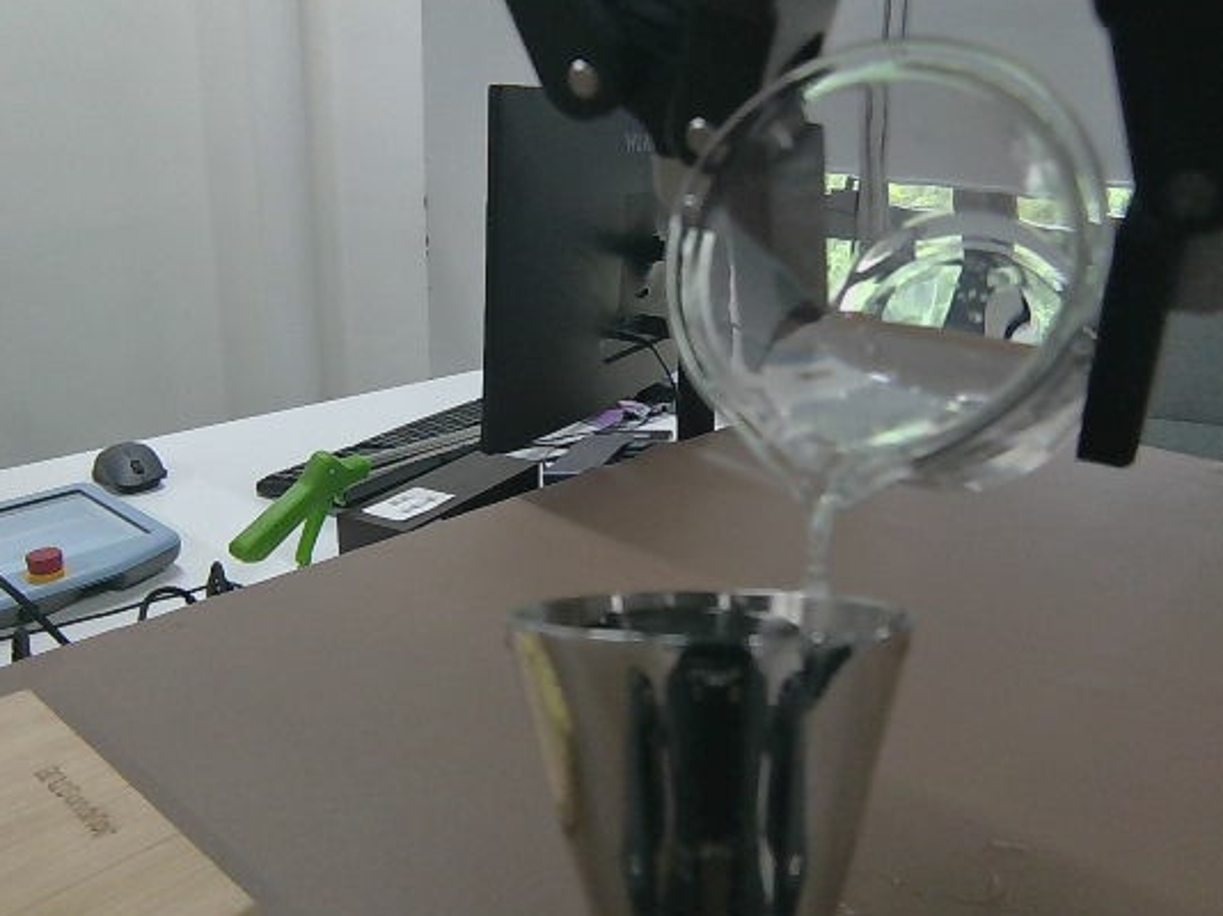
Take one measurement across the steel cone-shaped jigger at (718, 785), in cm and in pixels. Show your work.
Real size ~ 3.8 cm
Edge pixels: (550, 785), (871, 785)
Size in pixels = 871 - 550 = 321 px
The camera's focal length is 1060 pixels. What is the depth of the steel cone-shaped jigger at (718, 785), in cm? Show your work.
Distance from the camera = focal length * real size / size in pixels = 1060 * 3.8 / 321 = 12.5 cm
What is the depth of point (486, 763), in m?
0.556
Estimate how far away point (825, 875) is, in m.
0.124
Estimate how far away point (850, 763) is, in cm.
12.3
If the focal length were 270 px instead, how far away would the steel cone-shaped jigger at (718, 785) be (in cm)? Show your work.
Distance from the camera = focal length * real size / size in pixels = 270 * 3.8 / 321 = 3.2 cm
